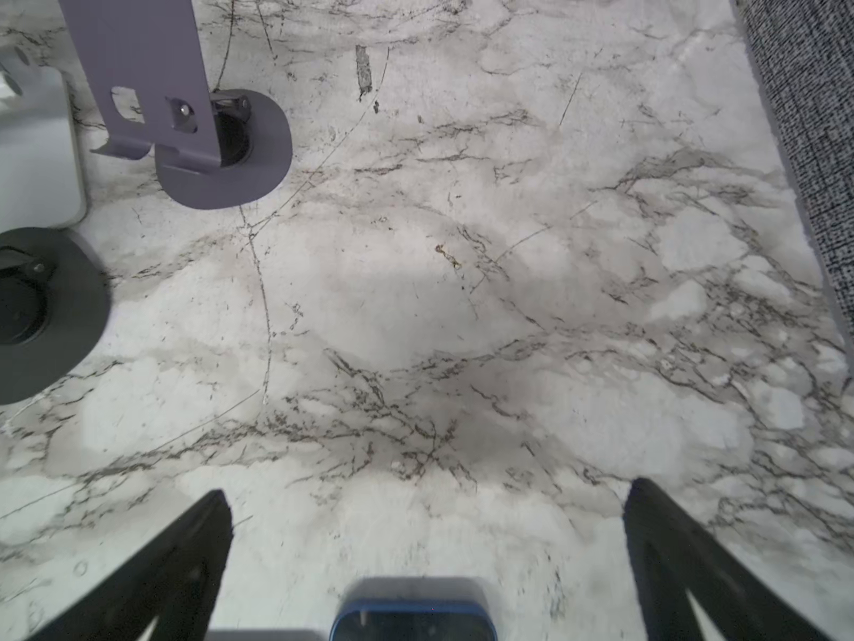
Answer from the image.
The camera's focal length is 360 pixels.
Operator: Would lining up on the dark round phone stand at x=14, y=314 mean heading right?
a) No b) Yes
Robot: a
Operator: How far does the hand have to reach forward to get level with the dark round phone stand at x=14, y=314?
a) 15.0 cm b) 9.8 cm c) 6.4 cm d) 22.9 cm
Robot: b
